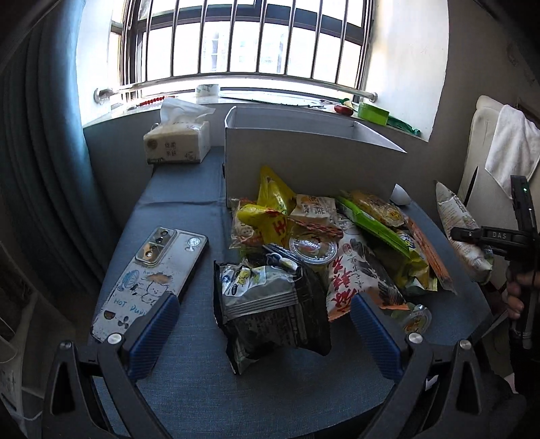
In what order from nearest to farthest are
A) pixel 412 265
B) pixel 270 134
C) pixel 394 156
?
pixel 412 265 < pixel 270 134 < pixel 394 156

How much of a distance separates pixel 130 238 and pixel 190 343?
168 mm

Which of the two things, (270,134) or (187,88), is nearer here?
(270,134)

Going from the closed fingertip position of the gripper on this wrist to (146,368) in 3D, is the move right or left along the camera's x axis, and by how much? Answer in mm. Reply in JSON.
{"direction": "left", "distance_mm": 49}

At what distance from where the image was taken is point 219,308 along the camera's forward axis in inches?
5.94

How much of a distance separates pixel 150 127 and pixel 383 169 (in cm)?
53.6

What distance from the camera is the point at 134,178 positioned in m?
0.50

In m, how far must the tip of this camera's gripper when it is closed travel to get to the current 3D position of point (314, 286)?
0.03

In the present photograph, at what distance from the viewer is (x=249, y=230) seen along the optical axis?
216 mm

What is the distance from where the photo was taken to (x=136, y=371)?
54mm

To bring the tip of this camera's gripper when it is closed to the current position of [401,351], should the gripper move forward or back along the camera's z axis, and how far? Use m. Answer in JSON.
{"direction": "back", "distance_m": 0.074}

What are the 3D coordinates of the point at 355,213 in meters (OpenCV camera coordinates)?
(0.085, -0.019, 0.185)

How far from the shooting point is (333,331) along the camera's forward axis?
17.6cm

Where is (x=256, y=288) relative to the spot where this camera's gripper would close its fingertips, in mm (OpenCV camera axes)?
(-6, 1, 4)

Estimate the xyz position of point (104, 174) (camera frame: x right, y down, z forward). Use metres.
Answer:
(-0.484, -0.178, 0.465)

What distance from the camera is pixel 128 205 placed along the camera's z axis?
555 mm

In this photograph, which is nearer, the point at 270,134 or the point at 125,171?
the point at 270,134

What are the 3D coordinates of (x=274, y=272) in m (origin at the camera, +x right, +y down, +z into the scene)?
(0.006, 0.026, 0.141)

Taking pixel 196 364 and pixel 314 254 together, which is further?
pixel 314 254

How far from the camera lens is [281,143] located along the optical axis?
0.819ft

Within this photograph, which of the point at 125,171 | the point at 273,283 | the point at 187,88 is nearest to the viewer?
the point at 273,283

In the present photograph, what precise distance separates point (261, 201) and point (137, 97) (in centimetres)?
104.2

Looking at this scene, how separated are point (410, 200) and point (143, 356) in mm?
484

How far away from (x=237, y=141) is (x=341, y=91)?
0.90 m

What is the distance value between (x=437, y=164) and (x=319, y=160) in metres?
0.77

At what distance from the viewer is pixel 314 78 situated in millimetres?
757

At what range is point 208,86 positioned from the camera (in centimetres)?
59.1
